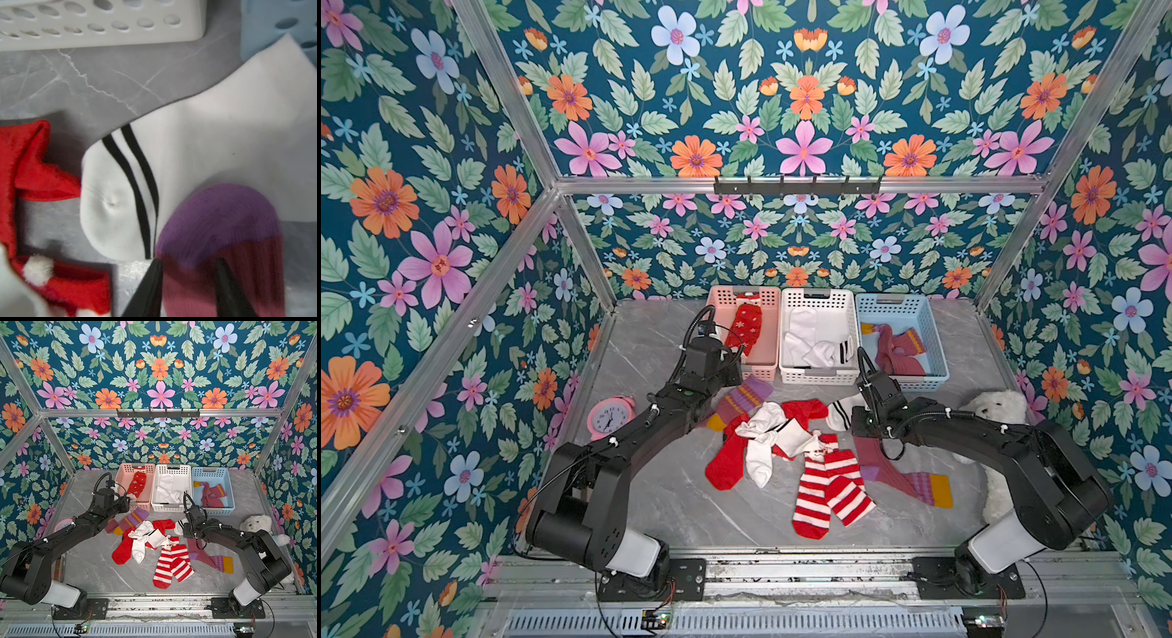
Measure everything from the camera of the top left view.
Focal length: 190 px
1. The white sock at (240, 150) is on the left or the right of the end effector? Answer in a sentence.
To grasp the white sock at (240, 150), the jaws have to slide right.
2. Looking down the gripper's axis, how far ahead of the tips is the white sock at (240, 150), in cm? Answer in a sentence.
Looking down the gripper's axis, the fingertips are behind the white sock at (240, 150) by 4.1 cm.
